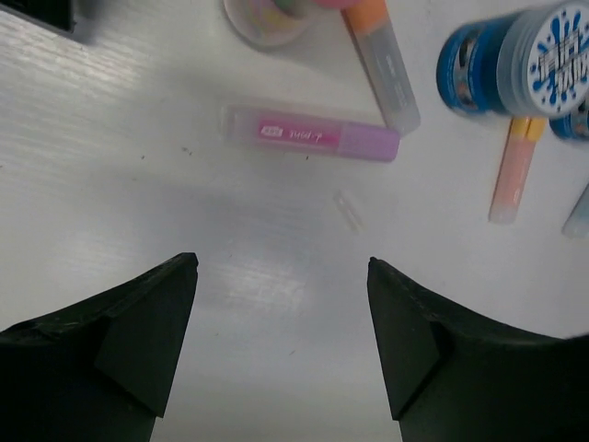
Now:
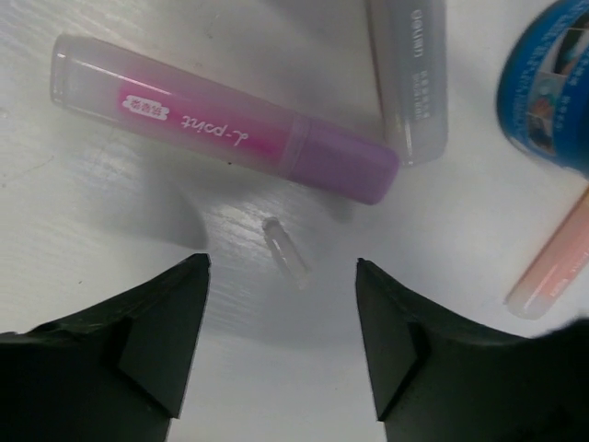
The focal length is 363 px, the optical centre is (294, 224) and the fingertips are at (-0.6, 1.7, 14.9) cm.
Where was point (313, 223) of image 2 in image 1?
[358, 183]
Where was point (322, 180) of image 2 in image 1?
[362, 150]
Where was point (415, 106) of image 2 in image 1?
[399, 102]
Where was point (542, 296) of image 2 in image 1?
[509, 205]
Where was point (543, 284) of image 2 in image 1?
[507, 198]
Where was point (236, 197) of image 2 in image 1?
[313, 176]
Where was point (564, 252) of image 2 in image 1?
[512, 171]
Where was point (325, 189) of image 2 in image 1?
[363, 158]
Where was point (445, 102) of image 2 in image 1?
[413, 96]
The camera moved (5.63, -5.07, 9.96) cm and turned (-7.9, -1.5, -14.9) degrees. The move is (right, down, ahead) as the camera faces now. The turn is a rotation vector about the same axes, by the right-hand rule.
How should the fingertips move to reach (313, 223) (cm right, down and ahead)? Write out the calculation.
Same point in image 1: (358, 183)
Lens distortion: small
With the camera's turn undone = (358, 183) rotated by (7.9, 1.5, 14.9) degrees = (385, 151)
Parallax in x = 385 − 313 = 72 px
Pixels from centre = 385 − 294 = 91 px
Depth = (focal length × move right − pixels from centre × move ahead) ÷ parallax = (363 × 5.63 − 91 × 9.96) ÷ 72 = (2043.69 − 906.36) ÷ 72 = 1137.33 ÷ 72 = 15.8 cm
Right of the camera = (x − centre x) × depth ÷ focal length = (313 − 294) × 15.8 ÷ 363 = 0.8 cm
Down from the camera = (y − centre y) × depth ÷ focal length = (223 − 224) × 15.8 ÷ 363 = 0.0 cm
Offset = (right, down, depth) − fingertips = (0.8, 0.0, 15.8) − (-0.6, 1.7, 14.9) = (1.4, -1.7, 0.9) cm
Between the fingers? no
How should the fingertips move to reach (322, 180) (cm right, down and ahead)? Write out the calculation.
Same point in image 1: (362, 150)
Lens distortion: small
With the camera's turn undone = (362, 150) rotated by (7.9, 1.5, 14.9) degrees = (398, 118)
Parallax in x = 398 − 322 = 76 px
Pixels from centre = 398 − 294 = 104 px
Depth = (focal length × move right − pixels from centre × move ahead) ÷ parallax = (363 × 5.63 − 104 × 9.96) ÷ 76 = (2043.69 − 1035.84) ÷ 76 = 1007.85 ÷ 76 = 13.3 cm
Right of the camera = (x − centre x) × depth ÷ focal length = (322 − 294) × 13.3 ÷ 363 = 1.0 cm
Down from the camera = (y − centre y) × depth ÷ focal length = (180 − 224) × 13.3 ÷ 363 = -1.6 cm
Offset = (right, down, depth) − fingertips = (1.0, -1.6, 13.3) − (-0.6, 1.7, 14.9) = (1.6, -3.3, -1.6) cm
Between the fingers? no
